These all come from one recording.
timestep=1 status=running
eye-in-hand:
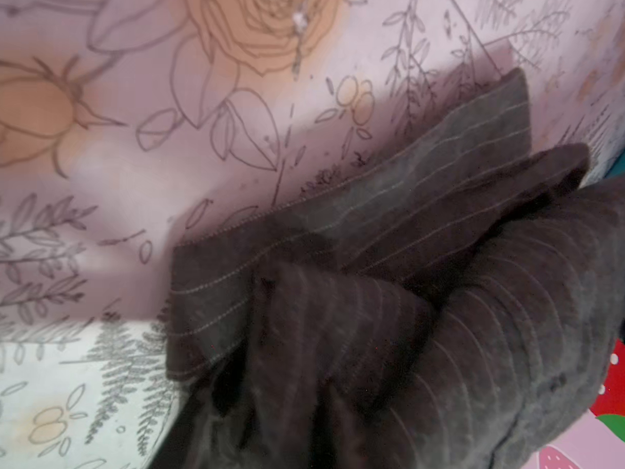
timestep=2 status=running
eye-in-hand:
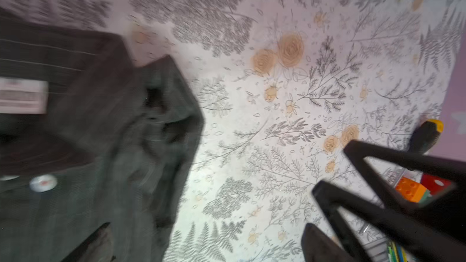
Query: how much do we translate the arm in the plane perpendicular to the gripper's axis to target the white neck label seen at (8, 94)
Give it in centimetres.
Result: Left: 13 centimetres / up: 4 centimetres.
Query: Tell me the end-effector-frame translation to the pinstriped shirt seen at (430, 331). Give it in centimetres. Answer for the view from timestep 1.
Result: Right: 5 centimetres / up: 0 centimetres / forward: 2 centimetres.
